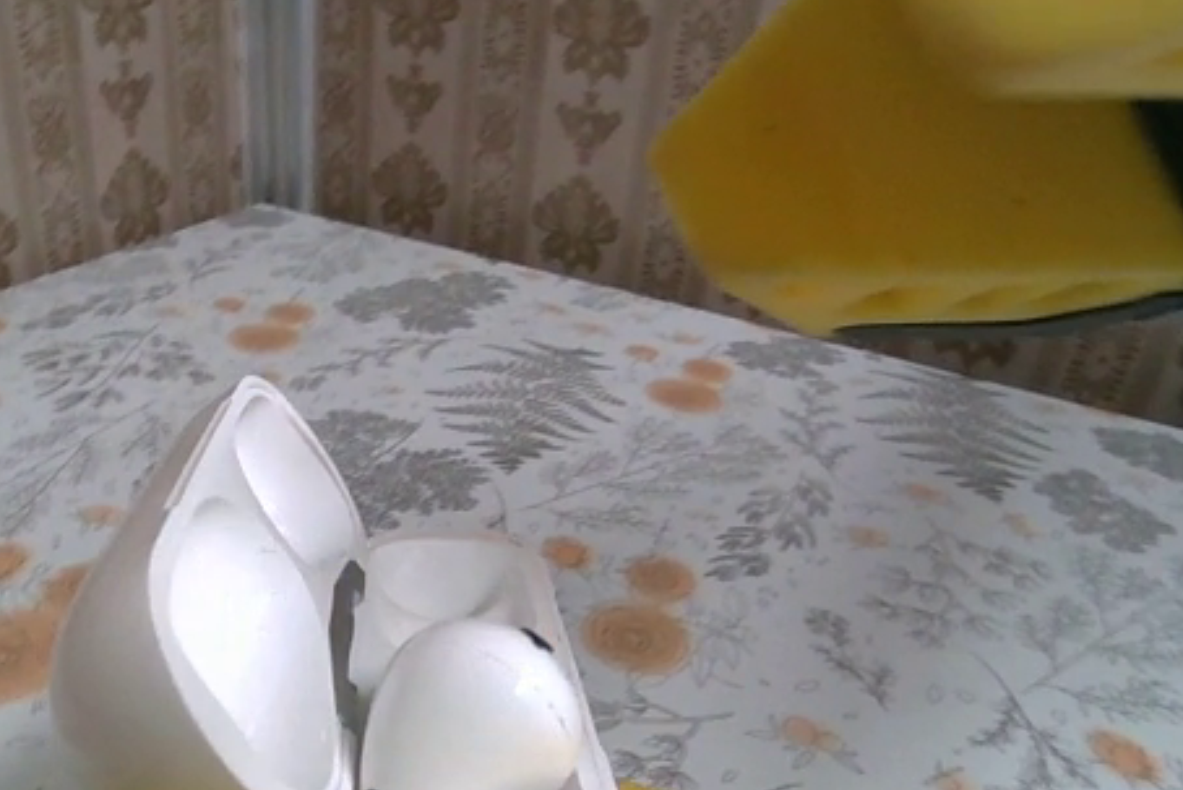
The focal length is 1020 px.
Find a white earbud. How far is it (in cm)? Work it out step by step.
Position in the image: (475, 723)
Opposite edges: (360, 749), (579, 749)
Size in pixels = 579 - 360 = 219 px
Physical size ~ 1.5 cm
Distance = focal length * physical size / size in pixels = 1020 * 1.5 / 219 = 7.0 cm
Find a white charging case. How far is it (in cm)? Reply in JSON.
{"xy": [191, 679], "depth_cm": 5.6}
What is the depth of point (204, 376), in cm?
53.8
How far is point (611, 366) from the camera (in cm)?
58.2
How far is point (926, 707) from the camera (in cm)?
34.8
